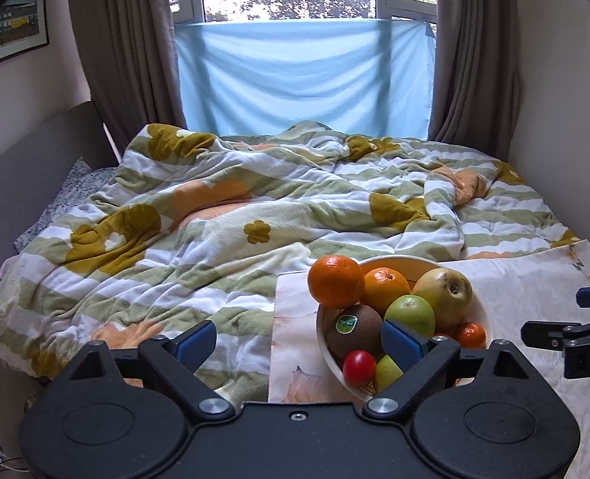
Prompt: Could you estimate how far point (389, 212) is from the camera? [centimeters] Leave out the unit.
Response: 70.8

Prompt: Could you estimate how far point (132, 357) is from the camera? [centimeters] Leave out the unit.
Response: 8.2

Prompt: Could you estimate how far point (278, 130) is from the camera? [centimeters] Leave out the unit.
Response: 141.2

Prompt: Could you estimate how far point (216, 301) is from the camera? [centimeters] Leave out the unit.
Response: 57.1

